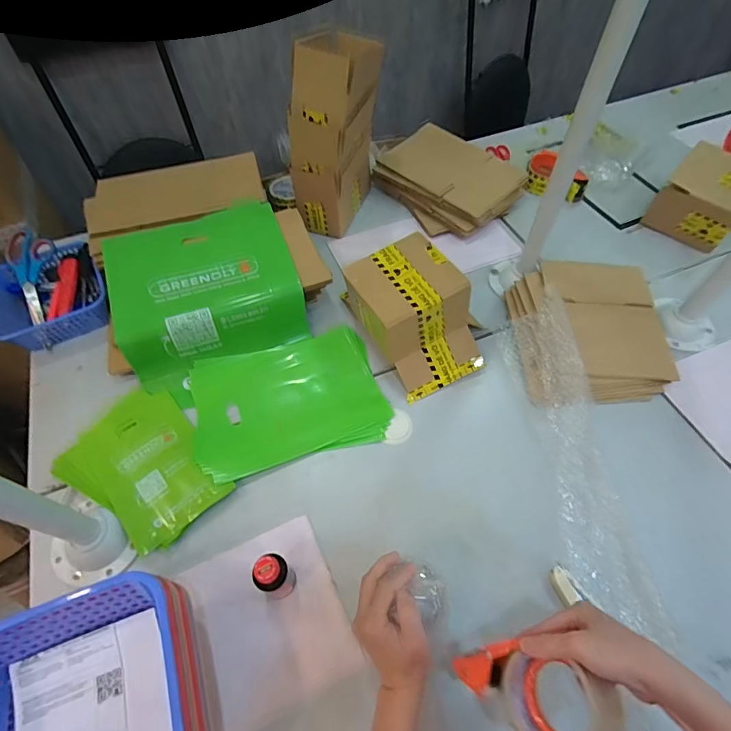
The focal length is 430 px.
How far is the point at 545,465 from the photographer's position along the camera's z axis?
24.56 inches

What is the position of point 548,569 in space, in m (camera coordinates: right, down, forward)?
(0.246, 0.275, 0.578)

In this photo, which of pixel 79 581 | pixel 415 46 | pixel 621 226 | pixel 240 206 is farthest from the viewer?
pixel 415 46

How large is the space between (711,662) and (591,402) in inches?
13.64

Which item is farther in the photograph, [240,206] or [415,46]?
[415,46]

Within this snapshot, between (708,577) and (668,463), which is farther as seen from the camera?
(668,463)

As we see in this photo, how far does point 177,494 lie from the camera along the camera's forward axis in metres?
0.63

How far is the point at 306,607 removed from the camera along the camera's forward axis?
0.56 meters

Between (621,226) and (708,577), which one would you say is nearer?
(708,577)

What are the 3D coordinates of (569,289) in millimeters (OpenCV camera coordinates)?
(388, -146, 816)

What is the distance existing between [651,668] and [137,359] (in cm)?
75.2

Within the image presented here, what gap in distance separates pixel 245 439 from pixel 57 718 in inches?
14.72

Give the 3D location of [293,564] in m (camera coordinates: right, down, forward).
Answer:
(-0.098, 0.271, 0.583)

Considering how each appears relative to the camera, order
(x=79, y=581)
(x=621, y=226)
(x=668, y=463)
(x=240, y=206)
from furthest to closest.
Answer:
(x=621, y=226) → (x=240, y=206) → (x=668, y=463) → (x=79, y=581)

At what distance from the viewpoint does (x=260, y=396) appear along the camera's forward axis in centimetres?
75.1

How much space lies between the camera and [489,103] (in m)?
1.51

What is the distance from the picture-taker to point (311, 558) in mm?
590

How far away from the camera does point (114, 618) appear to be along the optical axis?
47.1 centimetres

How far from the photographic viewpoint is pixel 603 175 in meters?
1.03

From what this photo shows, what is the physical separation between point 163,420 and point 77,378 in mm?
203

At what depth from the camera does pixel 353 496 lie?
0.64m

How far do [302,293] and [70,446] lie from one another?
0.45 m

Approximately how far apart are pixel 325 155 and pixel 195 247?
0.30m
